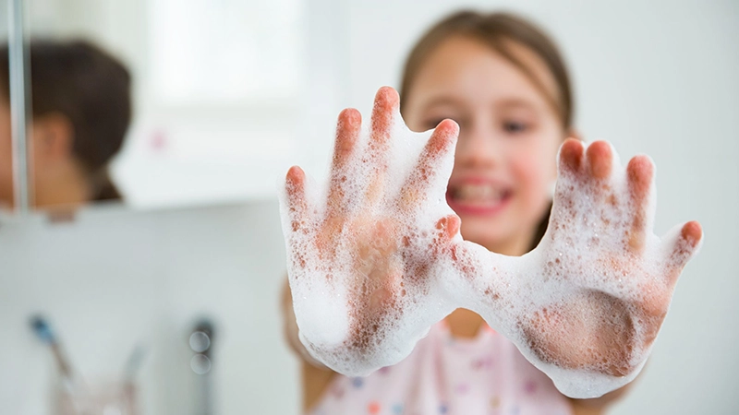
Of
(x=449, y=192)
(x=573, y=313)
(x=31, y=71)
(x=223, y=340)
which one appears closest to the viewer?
(x=573, y=313)

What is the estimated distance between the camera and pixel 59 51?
629mm

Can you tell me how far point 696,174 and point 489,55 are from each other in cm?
64

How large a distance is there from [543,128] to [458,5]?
1.74ft

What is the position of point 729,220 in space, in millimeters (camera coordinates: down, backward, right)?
(25, -1165, 660)

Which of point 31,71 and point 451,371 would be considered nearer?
point 31,71

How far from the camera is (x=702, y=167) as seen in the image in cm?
116

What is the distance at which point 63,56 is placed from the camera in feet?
2.07

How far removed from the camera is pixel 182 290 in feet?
3.37

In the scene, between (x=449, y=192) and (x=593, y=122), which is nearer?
(x=449, y=192)

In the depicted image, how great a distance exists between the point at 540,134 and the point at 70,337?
68 centimetres

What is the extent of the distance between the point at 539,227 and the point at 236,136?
0.42m

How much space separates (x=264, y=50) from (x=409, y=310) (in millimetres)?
742

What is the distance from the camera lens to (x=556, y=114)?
80 cm

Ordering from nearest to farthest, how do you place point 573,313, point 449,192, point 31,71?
point 573,313, point 31,71, point 449,192

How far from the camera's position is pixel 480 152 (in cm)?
70

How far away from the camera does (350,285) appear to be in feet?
0.72

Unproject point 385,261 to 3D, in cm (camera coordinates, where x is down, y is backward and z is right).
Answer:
(2, -22, 1)

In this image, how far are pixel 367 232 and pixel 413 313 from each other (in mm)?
33

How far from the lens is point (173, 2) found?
0.76 meters

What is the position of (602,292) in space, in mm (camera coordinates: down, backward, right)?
(28, -210, 77)

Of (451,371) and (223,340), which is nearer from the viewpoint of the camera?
(451,371)

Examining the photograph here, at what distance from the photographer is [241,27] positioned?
0.87 meters
